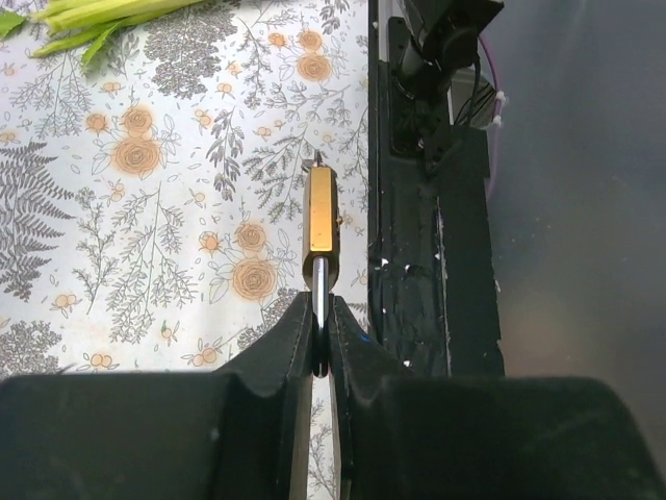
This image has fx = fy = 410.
Between the padlock at pixel (319, 211) and point (297, 118), which is nearer the lens? Use a full sentence. Answer: The nearer to the camera, of point (297, 118) and the padlock at pixel (319, 211), is the padlock at pixel (319, 211).
Tell me how far it is between the padlock at pixel (319, 211) and point (297, 118). A rough figure will do. Use a full sentence. Answer: Going straight from the padlock at pixel (319, 211) to point (297, 118) covers 341 millimetres.
Find the distance between point (439, 88) and the camera. A rough figure will do. Use a full sentence. Answer: Looking through the camera, point (439, 88) is about 448 millimetres away.
Given point (25, 342) and point (423, 190), return the one closer to the camera. Use a full sentence. Answer: In the depth comparison of point (25, 342) and point (423, 190), the closer one is point (25, 342).
From this vantage point, how far off is point (22, 28)? A rough figure will do. Use a full sentence. Answer: Along the camera's viewing axis, point (22, 28) is 430 millimetres out.
How far is point (439, 88) to point (634, 28)? A rough figure will do. Use a full sentence. Answer: The distance of point (439, 88) from point (634, 28) is about 370 millimetres.
If I'm looking through this camera, how far away is point (54, 160)? A rough figure will do. Use a full sentence. Answer: The camera is separated from point (54, 160) by 388 millimetres.
Along the viewing direction, how far away is point (634, 28)? A rough figure will do. Use a full sentence. Answer: Point (634, 28) is at a depth of 579 millimetres.
